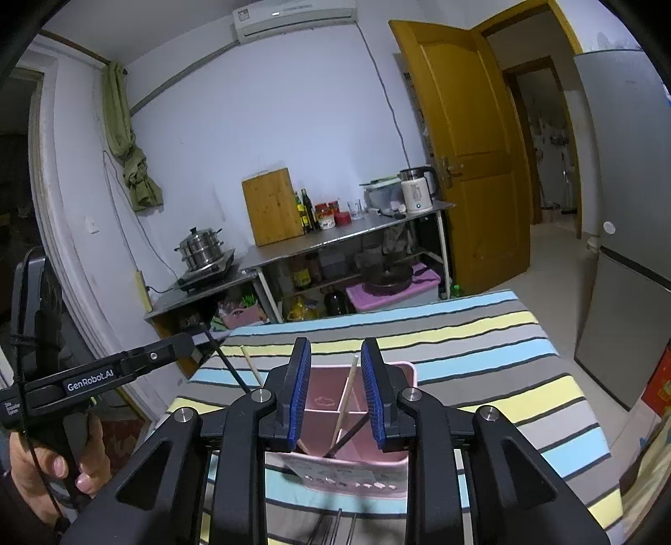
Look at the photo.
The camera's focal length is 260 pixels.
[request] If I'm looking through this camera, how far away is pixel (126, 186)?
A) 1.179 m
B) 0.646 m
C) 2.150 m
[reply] A
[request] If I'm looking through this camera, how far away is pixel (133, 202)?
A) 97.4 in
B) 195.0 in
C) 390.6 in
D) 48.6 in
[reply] D
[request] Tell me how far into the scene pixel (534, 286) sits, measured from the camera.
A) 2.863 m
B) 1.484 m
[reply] B
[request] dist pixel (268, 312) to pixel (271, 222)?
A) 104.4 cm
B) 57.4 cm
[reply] B
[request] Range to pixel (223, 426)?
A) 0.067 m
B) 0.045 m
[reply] A
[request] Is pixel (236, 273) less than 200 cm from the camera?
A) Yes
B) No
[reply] A
